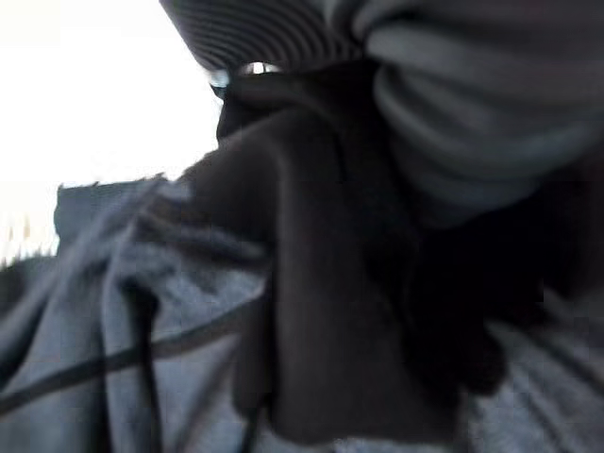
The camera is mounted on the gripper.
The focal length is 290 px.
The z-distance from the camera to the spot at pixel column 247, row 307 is 71mm.
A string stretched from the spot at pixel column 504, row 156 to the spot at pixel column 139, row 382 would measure 102mm.
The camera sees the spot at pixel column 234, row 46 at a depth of 91mm.
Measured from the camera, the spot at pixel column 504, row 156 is 67mm away.
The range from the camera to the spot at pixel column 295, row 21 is 85mm.
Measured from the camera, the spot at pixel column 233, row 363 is 68mm away.
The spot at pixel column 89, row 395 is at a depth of 75mm.
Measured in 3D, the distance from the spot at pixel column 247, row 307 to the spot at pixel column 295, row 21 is 81mm.
